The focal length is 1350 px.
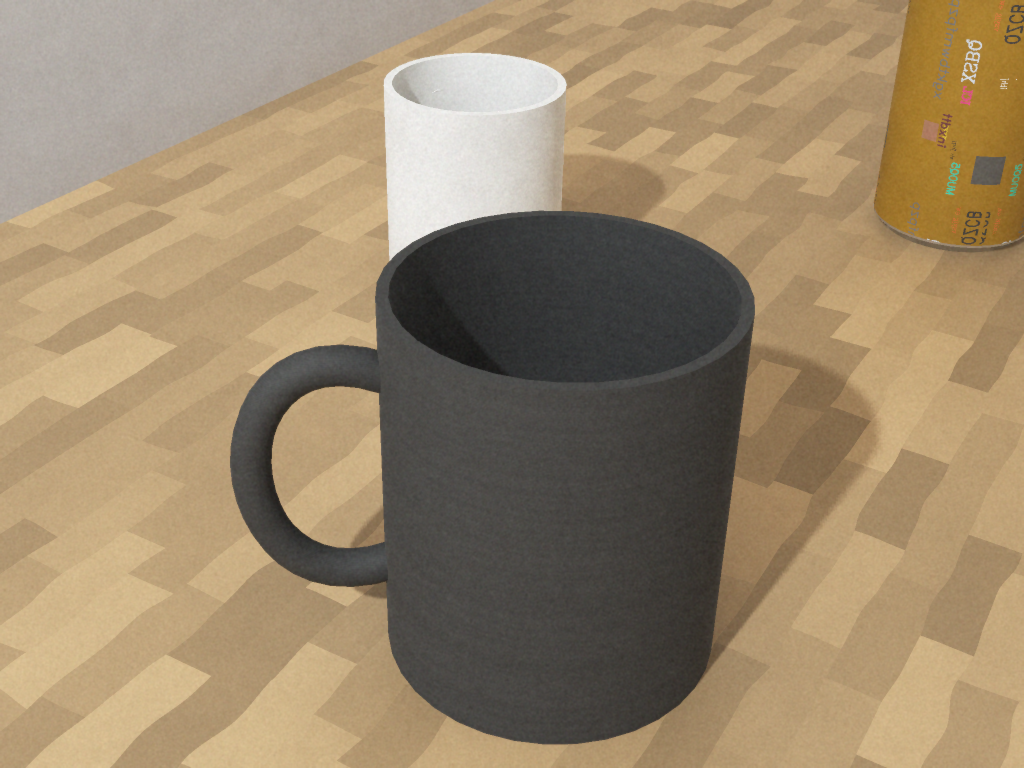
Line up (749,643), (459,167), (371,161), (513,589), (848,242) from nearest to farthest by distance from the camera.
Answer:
(513,589), (749,643), (459,167), (848,242), (371,161)

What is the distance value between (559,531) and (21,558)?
0.18m

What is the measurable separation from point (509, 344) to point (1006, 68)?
0.888 ft

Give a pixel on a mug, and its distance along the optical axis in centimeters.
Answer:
(535,484), 29.1 centimeters

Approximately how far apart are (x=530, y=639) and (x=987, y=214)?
1.095 feet

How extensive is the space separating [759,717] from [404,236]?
0.755 feet

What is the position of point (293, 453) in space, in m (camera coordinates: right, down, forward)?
(-0.070, 0.022, 0.435)

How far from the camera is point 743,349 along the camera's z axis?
0.987 ft

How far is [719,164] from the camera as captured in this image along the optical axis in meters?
0.65

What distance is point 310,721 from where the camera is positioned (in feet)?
1.10

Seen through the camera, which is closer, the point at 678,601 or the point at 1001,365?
the point at 678,601

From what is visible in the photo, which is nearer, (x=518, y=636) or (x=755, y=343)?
(x=518, y=636)

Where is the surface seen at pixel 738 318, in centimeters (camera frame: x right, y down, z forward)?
(5.3, -1.5, 31.7)

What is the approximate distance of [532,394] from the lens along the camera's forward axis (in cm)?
27.9

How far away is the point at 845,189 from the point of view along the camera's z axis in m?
0.62

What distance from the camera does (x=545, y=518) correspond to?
29.5 centimetres

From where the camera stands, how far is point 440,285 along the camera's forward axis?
345mm

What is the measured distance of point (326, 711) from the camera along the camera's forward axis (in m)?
0.34
